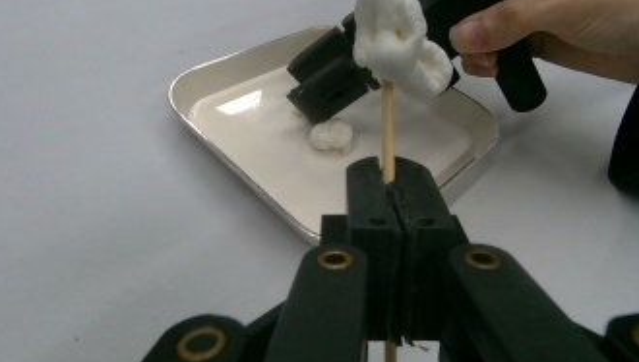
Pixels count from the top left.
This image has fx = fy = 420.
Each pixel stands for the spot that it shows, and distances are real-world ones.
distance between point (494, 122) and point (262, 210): 0.146 m
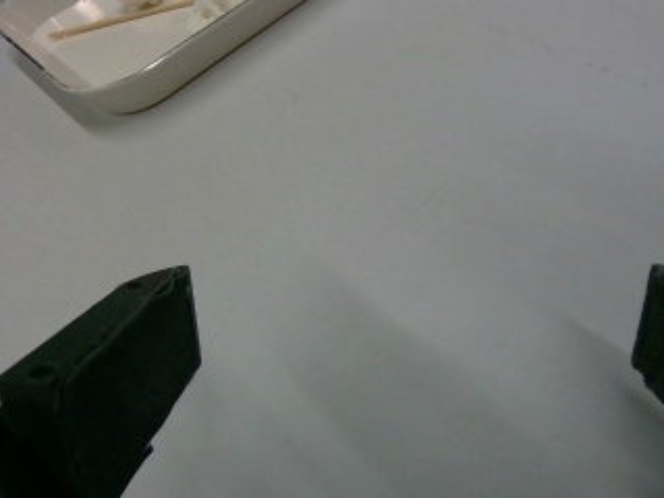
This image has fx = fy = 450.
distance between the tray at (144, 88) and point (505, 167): 0.150 m
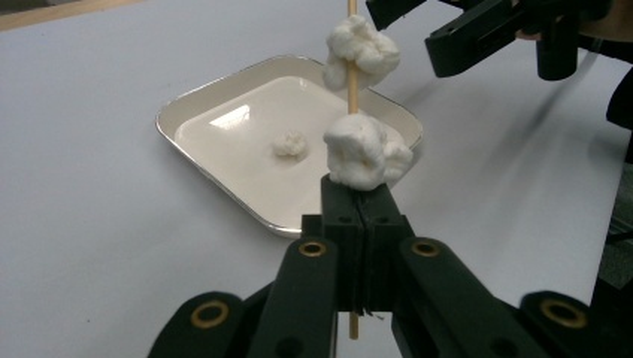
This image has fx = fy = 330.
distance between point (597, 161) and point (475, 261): 0.166 m
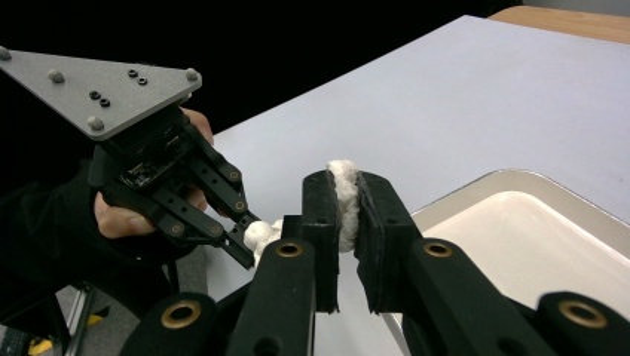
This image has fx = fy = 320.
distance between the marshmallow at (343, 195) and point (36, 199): 0.322 m
